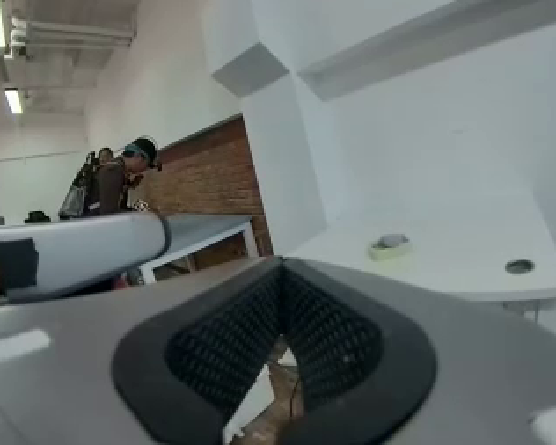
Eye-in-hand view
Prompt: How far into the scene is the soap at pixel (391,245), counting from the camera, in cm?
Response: 74.8 cm.

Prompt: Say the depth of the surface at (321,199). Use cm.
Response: 114.1 cm.

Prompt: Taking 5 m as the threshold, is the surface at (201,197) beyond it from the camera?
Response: No.

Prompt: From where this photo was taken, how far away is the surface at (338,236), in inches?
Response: 40.0 in.

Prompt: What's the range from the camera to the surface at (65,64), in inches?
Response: 115.8 in.

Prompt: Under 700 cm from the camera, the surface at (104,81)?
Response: Yes.

